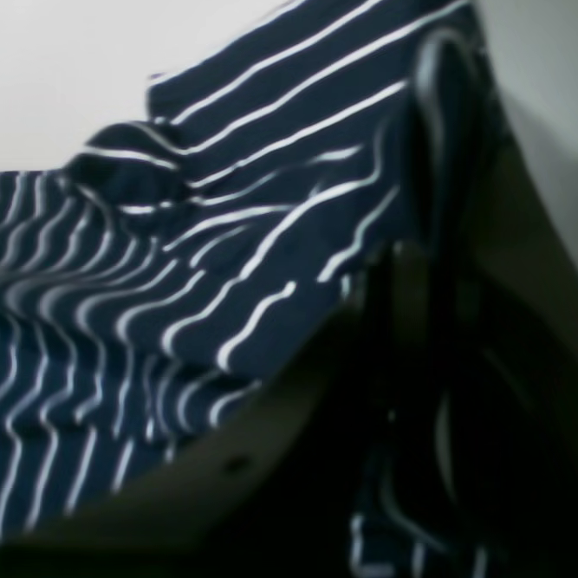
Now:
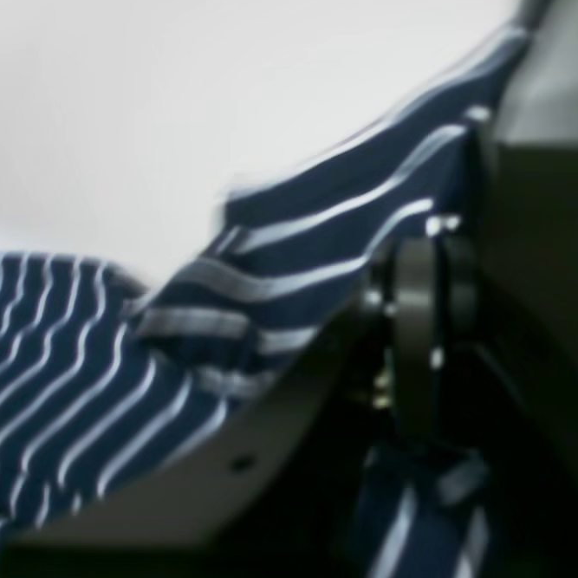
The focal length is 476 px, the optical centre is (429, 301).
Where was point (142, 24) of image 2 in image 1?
[88, 57]
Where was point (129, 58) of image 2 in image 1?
[75, 89]
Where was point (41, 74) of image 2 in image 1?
out of view
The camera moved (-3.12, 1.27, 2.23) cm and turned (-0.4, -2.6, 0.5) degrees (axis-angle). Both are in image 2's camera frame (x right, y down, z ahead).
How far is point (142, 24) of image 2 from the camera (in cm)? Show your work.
Match in image 1: (88, 57)
Lens distortion: small
Corrected for the turn = (88, 57) rotated by (0.4, 2.6, -0.5) degrees = (117, 63)
Disparity in y = 63 − 24 = 39 px
Pixels from centre = 63 − 301 = -238 px
Depth = (focal length × move down − pixels from centre × move ahead) / disparity = (476 × 1.27 − (-238) × 2.23) / 39 = (604.52 − (-530.74)) / 39 = 1135.26 / 39 = 29.1 cm
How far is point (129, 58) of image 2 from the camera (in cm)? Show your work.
Match in image 1: (75, 89)
Lens distortion: small
Corrected for the turn = (75, 89) rotated by (0.4, 2.6, -0.5) degrees = (105, 95)
Disparity in y = 95 − 58 = 37 px
Pixels from centre = 95 − 301 = -206 px
Depth = (focal length × move down − pixels from centre × move ahead) / disparity = (476 × 1.27 − (-206) × 2.23) / 37 = (604.52 − (-459.38)) / 37 = 1063.9 / 37 = 28.8 cm
